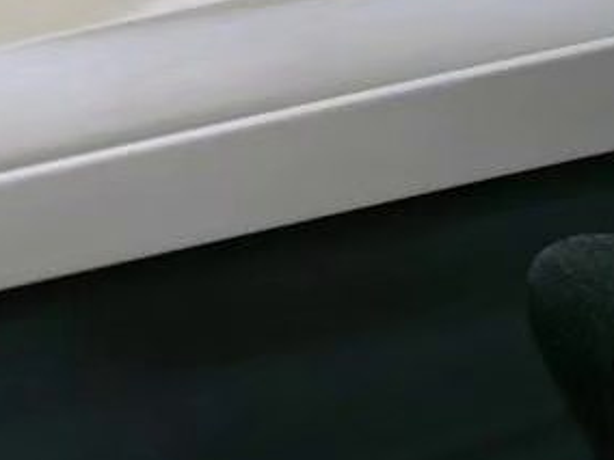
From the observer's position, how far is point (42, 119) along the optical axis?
0.176m

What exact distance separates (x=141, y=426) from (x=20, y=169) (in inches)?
2.16

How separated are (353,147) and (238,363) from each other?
1.97 inches

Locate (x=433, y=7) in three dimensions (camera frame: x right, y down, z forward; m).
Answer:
(0.027, -0.048, 0.192)

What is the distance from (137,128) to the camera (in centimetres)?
17.9

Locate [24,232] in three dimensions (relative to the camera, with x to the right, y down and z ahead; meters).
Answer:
(-0.057, 0.001, 0.172)

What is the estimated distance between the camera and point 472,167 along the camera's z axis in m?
0.197

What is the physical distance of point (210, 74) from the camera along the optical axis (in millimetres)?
182

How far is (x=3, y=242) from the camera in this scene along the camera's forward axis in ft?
0.566

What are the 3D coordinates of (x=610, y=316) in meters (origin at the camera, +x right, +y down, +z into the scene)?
(0.028, 0.008, 0.088)

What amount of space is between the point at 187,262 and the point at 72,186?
0.040m

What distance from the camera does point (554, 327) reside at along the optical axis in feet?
0.323

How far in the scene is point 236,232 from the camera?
0.624ft

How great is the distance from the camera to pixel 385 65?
18.8 centimetres

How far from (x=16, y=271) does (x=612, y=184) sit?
0.136 meters

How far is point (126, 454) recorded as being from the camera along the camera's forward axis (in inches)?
6.50

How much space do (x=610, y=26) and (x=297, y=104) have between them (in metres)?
0.070
